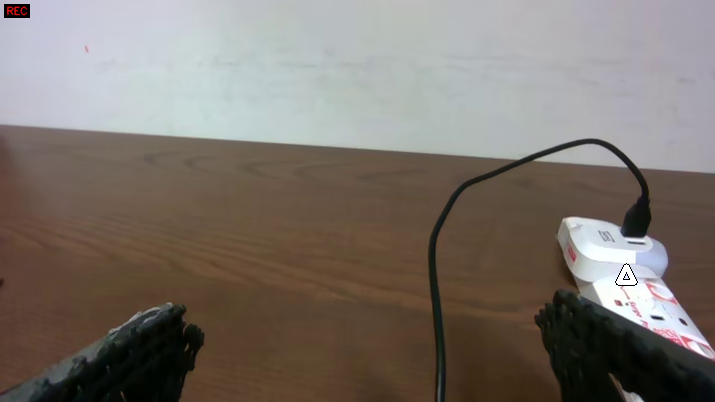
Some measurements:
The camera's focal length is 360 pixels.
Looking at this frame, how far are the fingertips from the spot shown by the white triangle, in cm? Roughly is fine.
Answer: 31 cm from the fingertips.
